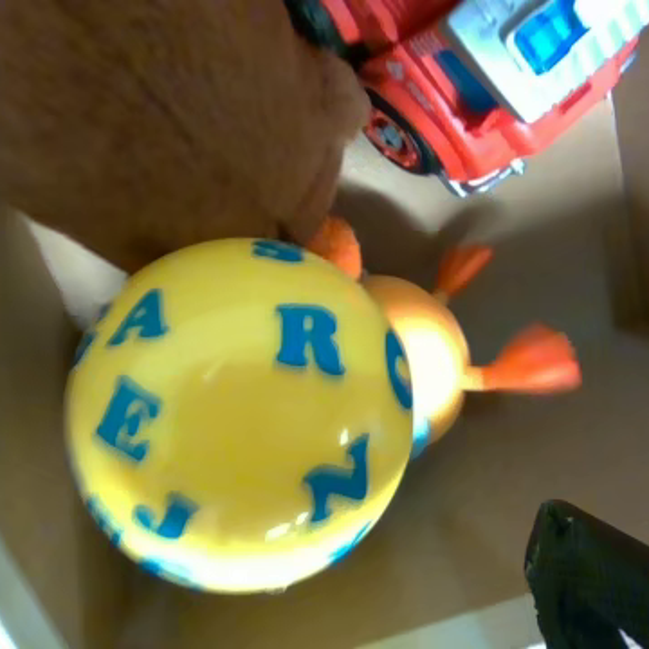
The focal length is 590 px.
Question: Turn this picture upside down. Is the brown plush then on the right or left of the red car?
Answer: right

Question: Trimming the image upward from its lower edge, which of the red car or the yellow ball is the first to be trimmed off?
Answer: the yellow ball

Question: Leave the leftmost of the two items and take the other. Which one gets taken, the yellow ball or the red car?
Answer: the red car

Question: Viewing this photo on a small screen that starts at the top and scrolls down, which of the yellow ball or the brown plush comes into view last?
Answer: the yellow ball

